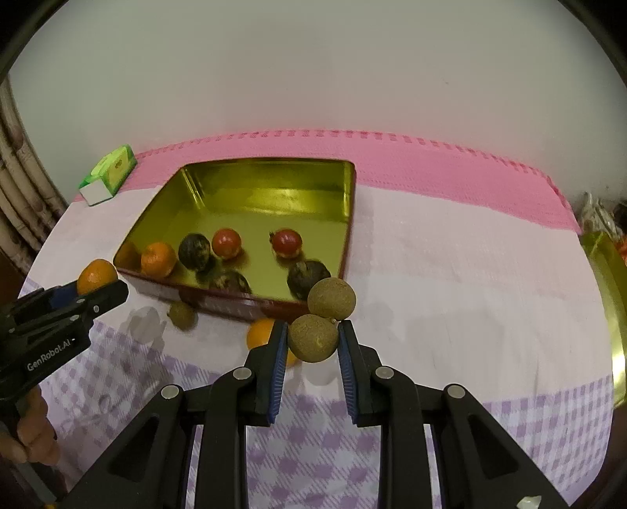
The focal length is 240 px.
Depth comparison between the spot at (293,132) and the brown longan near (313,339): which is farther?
spot at (293,132)
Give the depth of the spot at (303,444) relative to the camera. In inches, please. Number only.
5.5
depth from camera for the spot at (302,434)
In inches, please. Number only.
5.7
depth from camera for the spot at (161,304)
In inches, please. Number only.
8.5
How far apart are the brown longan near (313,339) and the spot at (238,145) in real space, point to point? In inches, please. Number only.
15.8
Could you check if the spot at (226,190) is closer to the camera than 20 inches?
yes
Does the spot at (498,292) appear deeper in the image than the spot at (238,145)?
no
